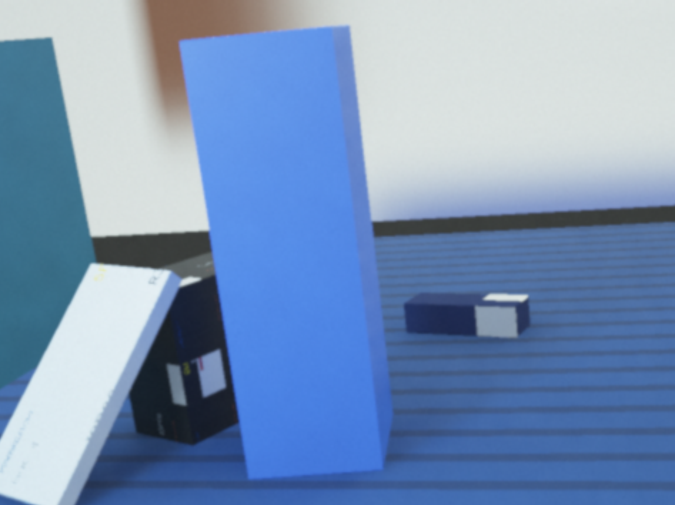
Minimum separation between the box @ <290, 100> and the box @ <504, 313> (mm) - 169 mm
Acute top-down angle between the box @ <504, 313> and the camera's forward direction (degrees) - 59°
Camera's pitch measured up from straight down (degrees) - 78°
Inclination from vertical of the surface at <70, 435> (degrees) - 45°
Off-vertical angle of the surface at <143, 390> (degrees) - 0°
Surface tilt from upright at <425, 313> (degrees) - 0°
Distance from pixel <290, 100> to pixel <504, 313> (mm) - 325 mm
